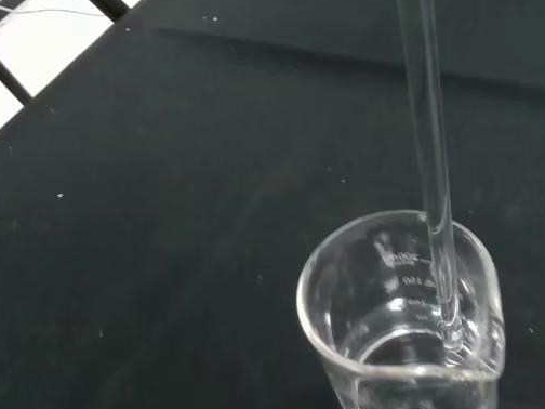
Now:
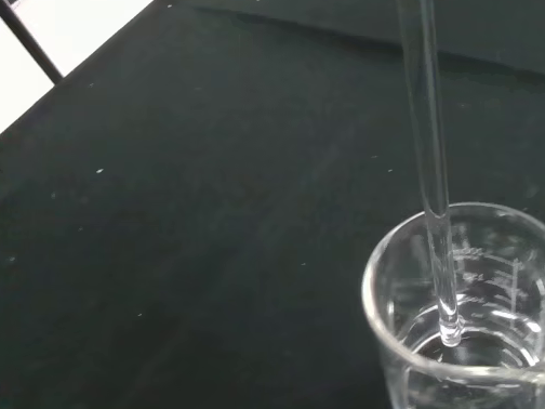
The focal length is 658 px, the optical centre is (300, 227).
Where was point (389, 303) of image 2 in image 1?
[326, 315]
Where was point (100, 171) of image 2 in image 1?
[60, 195]
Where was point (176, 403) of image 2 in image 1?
out of view
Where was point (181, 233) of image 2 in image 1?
[140, 253]
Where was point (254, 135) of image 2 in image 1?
[211, 153]
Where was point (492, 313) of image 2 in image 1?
[433, 314]
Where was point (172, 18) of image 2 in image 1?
[130, 43]
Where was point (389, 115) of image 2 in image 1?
[340, 127]
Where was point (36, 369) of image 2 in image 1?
[0, 396]
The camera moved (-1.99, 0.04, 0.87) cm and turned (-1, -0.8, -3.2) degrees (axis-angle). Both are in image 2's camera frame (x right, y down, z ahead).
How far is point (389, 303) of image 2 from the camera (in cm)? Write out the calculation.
Same point in image 1: (326, 315)
Lens distortion: small
Without the rotation = (326, 315) rotated by (1, 0.8, 3.2) degrees = (331, 305)
Shift in x = 331 - 389 = -58 px
Pixels from centre = 331 - 300 = 31 px
Depth = (focal length · move right - pixels from centre · move ahead) / shift = (658 · (-1.99) - 31 · 0.87) / (-58) = (-1309.42 - 26.97) / (-58) = -1336.39 / (-58) = 23.0 cm
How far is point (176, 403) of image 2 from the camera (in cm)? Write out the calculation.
Same point in image 1: out of view, so can't triangulate
Depth by eye ≈ 32.0 cm
